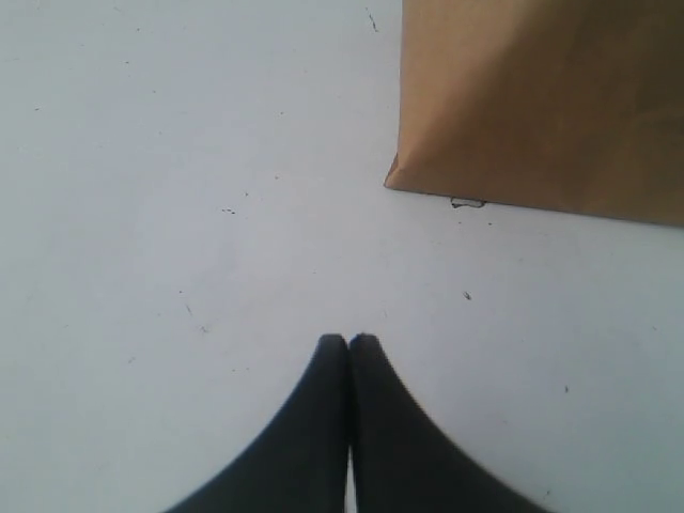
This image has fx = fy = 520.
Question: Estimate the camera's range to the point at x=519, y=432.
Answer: 21.1 cm.

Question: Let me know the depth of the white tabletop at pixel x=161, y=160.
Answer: 35.4 cm.

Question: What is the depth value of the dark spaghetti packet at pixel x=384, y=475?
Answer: I'd need a view that shows the dark spaghetti packet, and this one doesn't.

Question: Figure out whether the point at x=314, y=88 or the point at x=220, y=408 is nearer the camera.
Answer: The point at x=220, y=408.

